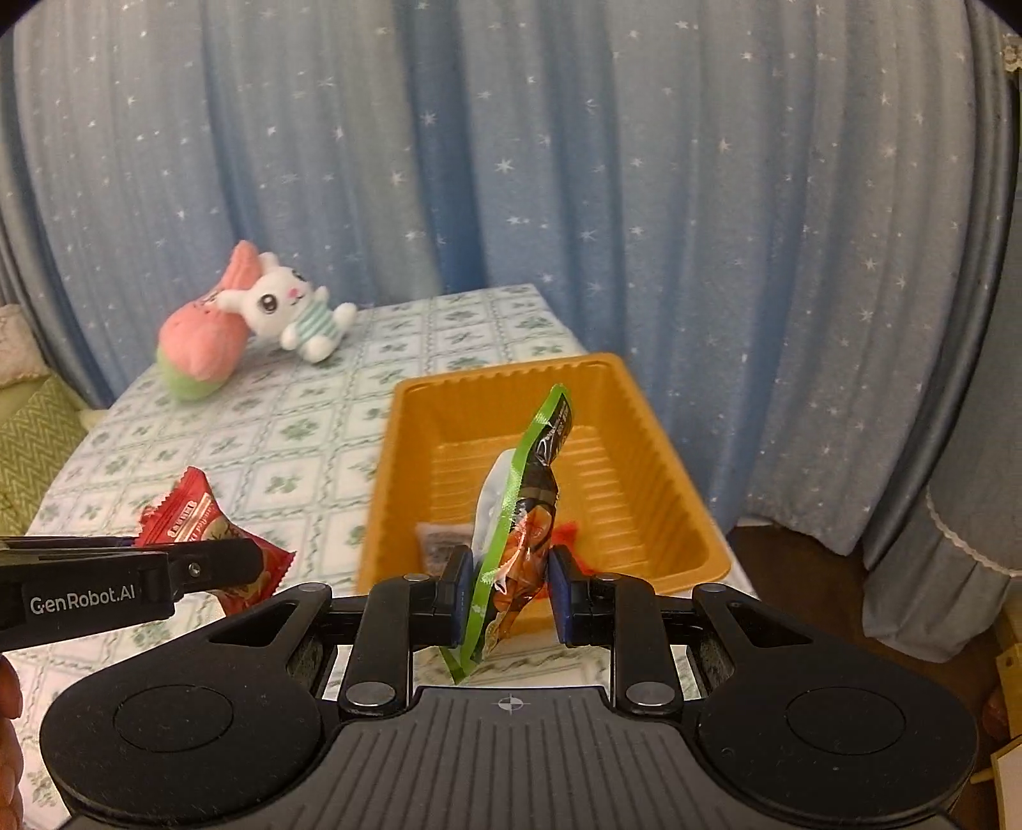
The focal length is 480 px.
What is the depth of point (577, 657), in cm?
27.1
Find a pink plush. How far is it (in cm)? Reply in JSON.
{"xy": [204, 341], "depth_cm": 53.0}
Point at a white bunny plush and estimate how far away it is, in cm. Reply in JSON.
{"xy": [282, 306], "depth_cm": 57.7}
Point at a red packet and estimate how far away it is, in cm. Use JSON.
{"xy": [190, 514], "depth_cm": 15.4}
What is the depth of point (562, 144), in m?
0.69
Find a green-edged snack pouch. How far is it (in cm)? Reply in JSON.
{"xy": [512, 563], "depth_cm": 12.5}
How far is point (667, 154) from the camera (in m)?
0.67
